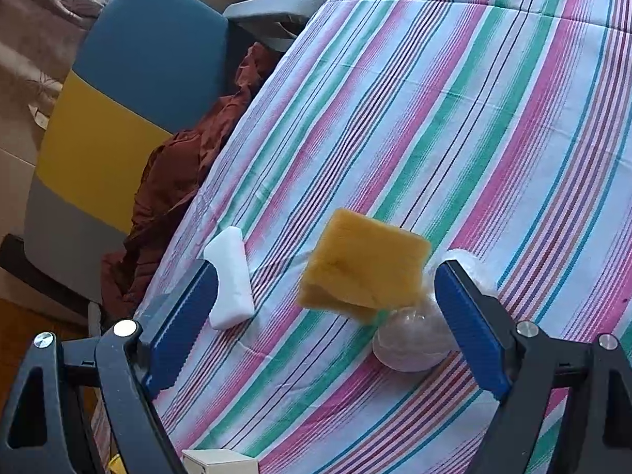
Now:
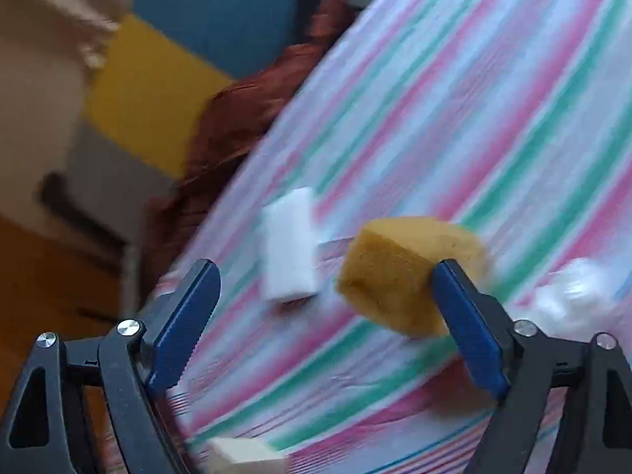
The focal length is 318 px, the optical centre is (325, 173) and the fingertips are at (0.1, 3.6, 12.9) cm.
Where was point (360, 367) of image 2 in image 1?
[298, 373]
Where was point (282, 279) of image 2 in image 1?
[226, 306]
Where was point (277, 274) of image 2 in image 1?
[220, 302]
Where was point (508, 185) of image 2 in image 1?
[396, 198]
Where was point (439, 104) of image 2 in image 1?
[339, 137]
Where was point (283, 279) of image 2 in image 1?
[227, 307]
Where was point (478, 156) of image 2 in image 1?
[370, 177]
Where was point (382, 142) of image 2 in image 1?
[293, 178]
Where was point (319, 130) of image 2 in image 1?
[244, 172]
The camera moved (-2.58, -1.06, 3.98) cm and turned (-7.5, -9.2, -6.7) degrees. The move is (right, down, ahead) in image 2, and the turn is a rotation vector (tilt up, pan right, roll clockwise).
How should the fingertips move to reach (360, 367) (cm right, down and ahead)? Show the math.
Match in image 1: (298, 373)
Lens distortion: significant, but it mostly cancels in the depth
Corrected for the turn = (298, 373) rotated by (7.5, 9.2, 6.7) degrees = (330, 317)
Disparity in y = 317 − 367 = -50 px
Pixels from centre = 317 − 173 = 144 px
Depth = (focal length × move down − pixels from centre × move ahead) / disparity = (318 × (-1.06) − 144 × 3.98) / (-50) = (-337.08 − 573.12) / (-50) = -910.2 / (-50) = 18.2 cm
Right of the camera ≈ 2.3 cm
Down from the camera ≈ 12.9 cm
Offset = (right, down, depth) − fingertips = (2.3, 12.9, 18.2) − (0.1, 3.6, 12.9) = (2.2, 9.3, 5.3) cm
Between the fingers? no
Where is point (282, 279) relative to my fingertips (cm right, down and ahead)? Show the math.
Match in image 1: (226, 306)
Lens distortion: too large to triangulate
Depth by eye ≈ 25.7 cm
Right of the camera ≈ -3.6 cm
Down from the camera ≈ 8.9 cm
Offset = (right, down, depth) − fingertips = (-3.6, 8.9, 25.7) − (0.1, 3.6, 12.9) = (-3.7, 5.3, 12.8) cm
Between the fingers? no
